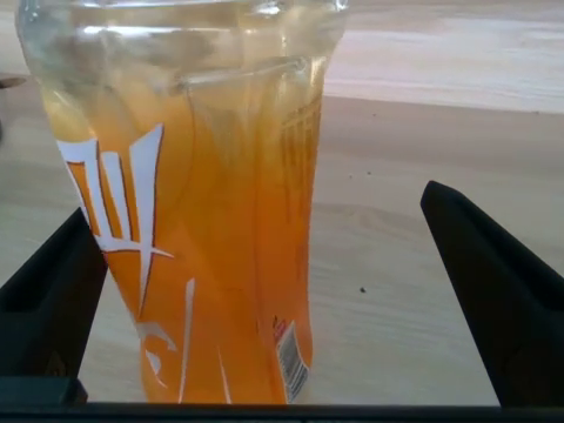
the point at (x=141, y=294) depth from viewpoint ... 9.4 cm.
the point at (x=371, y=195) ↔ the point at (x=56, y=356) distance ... 24.4 cm.
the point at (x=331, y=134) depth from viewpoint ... 36.4 cm.
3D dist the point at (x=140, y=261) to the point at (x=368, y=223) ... 19.5 cm.
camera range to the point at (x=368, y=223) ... 26.1 cm.
